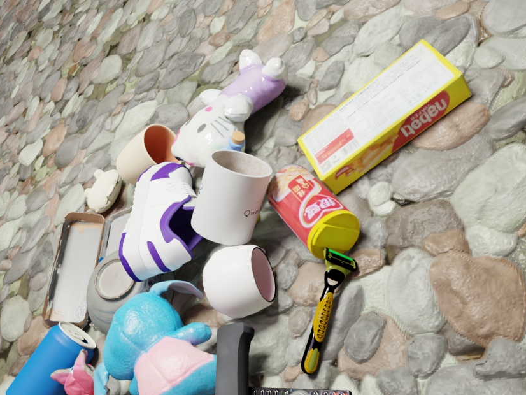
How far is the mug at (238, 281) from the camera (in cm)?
75.0
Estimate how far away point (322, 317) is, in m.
0.657
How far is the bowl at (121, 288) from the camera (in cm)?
87.5
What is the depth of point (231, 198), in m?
0.730
